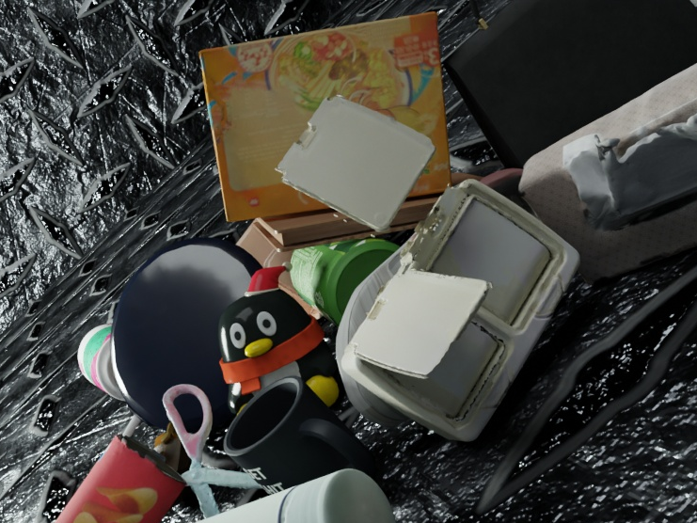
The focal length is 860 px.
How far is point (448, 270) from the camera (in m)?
0.442
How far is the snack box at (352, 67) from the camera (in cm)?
74.3
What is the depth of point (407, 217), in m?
0.766
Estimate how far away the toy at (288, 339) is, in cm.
72.8
